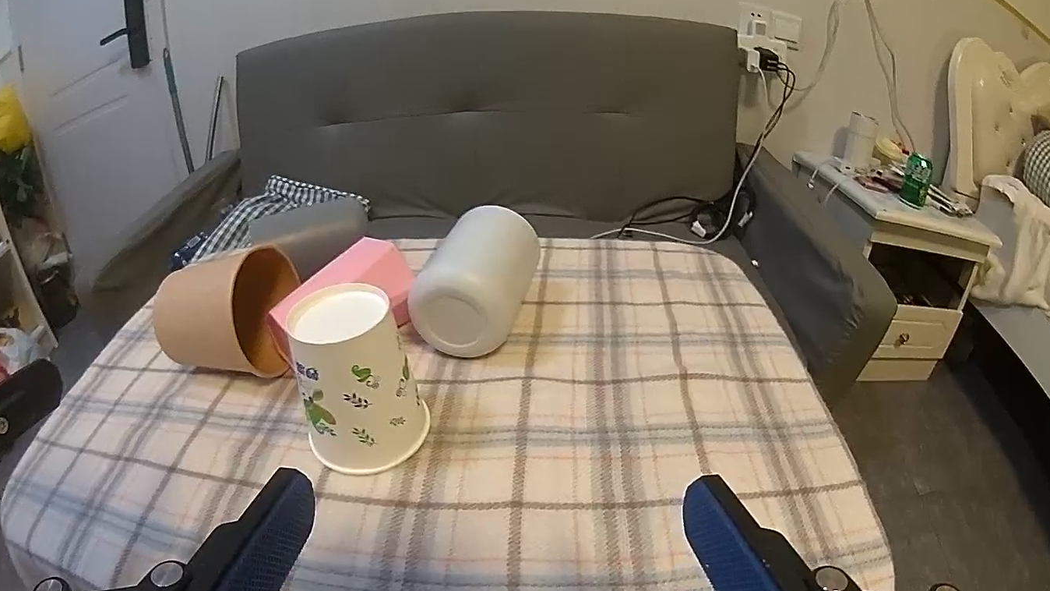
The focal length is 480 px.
* **the white printed cup at column 368, row 416 actual length:** 10 centimetres
* **dist the white printed cup at column 368, row 416 to the brown cup at column 213, row 307:** 13 centimetres
* **the brown cup at column 213, row 307 z distance from camera:** 26 centimetres
